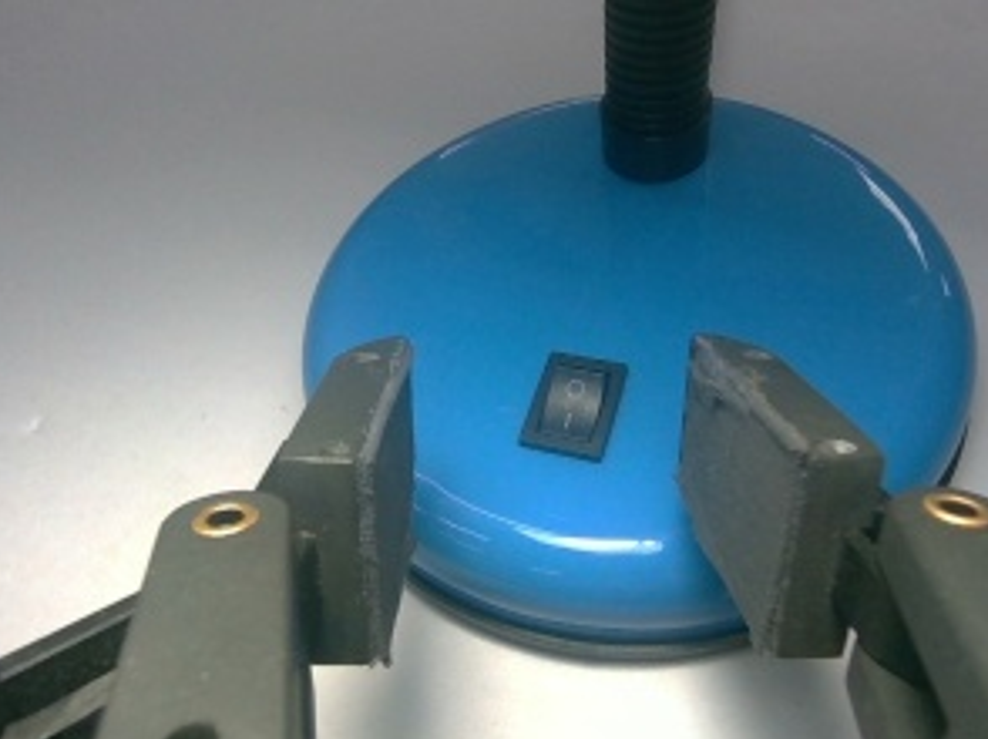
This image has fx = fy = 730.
The black rocker switch at 579,391 width in cm? Tell me briefly. Best guess: 1.5 cm.
How far is the black rocker switch at 579,391 from where the picture was taken in cm? Tell me briefly. Close to 13.3 cm.
